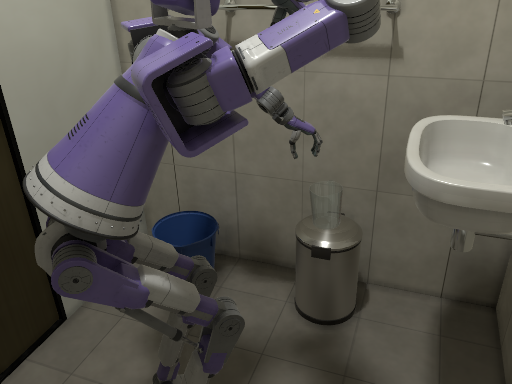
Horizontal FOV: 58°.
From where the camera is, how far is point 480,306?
6.049ft

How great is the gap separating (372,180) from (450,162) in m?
0.432

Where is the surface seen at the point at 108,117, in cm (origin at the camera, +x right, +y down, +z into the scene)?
(-29.0, -14.7, 90.1)

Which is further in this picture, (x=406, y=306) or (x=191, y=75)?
(x=406, y=306)

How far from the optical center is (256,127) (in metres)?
1.851

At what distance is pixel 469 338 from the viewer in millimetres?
1694

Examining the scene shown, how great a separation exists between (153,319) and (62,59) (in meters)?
1.047

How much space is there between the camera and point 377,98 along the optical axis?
163.2cm

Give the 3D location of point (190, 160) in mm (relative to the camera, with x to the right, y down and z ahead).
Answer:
(-291, -140, 2038)

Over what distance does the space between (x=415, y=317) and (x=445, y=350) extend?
180 mm

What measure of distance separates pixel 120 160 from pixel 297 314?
3.830 feet

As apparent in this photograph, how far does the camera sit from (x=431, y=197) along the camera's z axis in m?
1.008

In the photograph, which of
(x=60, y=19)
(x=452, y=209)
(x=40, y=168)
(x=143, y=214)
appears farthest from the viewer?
(x=143, y=214)

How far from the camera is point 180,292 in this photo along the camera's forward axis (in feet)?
3.495

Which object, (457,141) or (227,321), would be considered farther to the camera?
(457,141)

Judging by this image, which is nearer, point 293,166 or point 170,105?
point 170,105

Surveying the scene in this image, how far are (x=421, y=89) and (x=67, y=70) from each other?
1.259m

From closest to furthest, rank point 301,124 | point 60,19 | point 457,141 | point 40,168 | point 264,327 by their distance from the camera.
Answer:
point 40,168
point 457,141
point 301,124
point 60,19
point 264,327

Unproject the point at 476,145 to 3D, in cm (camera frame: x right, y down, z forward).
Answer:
(64.8, -13.7, 134.7)

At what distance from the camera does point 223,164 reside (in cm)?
198.6

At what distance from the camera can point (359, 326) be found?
176.5 centimetres

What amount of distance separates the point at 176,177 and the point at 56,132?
59.3cm

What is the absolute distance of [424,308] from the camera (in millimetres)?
1843
